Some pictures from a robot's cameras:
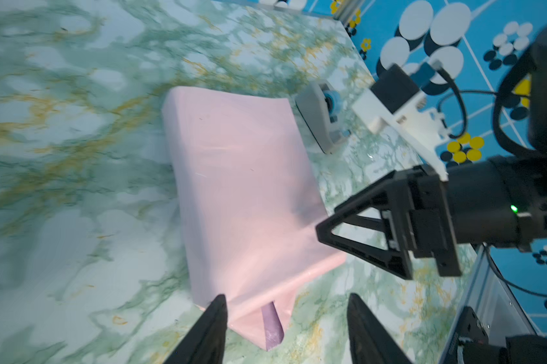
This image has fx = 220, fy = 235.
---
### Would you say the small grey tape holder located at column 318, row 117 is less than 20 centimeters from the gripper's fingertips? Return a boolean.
False

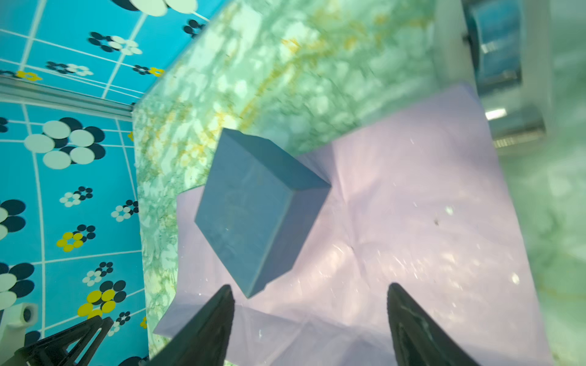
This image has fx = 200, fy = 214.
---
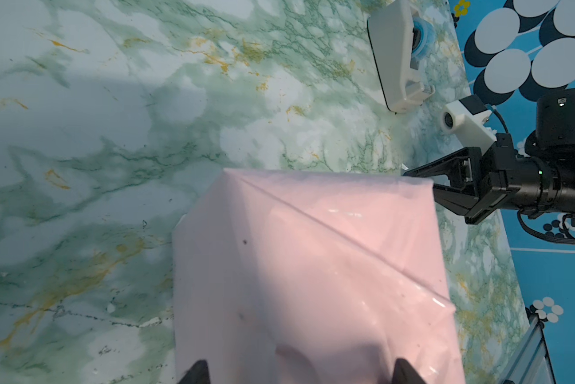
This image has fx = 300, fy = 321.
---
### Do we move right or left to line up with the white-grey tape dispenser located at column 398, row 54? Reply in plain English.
The white-grey tape dispenser located at column 398, row 54 lies to the gripper's right.

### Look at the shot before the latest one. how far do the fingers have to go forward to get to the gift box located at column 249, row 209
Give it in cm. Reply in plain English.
Looking down the gripper's axis, the fingertips are behind the gift box located at column 249, row 209 by 11.5 centimeters.

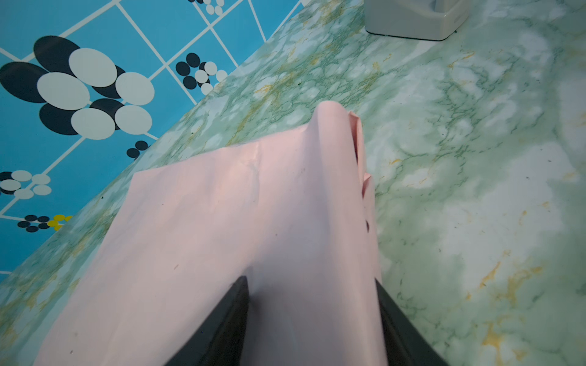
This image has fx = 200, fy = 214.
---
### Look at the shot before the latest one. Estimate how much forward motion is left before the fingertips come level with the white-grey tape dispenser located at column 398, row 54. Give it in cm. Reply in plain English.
Only counting the approach direction, the white-grey tape dispenser located at column 398, row 54 is forward of the fingertip plane by 32.8 centimeters.

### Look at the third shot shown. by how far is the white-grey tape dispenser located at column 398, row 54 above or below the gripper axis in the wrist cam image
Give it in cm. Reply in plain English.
The up/down offset of the white-grey tape dispenser located at column 398, row 54 from the tool axis, in the gripper's own frame, is 7.6 centimeters up.

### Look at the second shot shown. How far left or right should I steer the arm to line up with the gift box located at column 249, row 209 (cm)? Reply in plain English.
Relative to the jaws, the side-to-side position of the gift box located at column 249, row 209 is 5.9 centimeters to the left.

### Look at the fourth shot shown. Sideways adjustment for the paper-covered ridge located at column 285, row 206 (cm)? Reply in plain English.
To line the gripper up with the paper-covered ridge located at column 285, row 206, it needs to move 0.9 centimeters to the left.

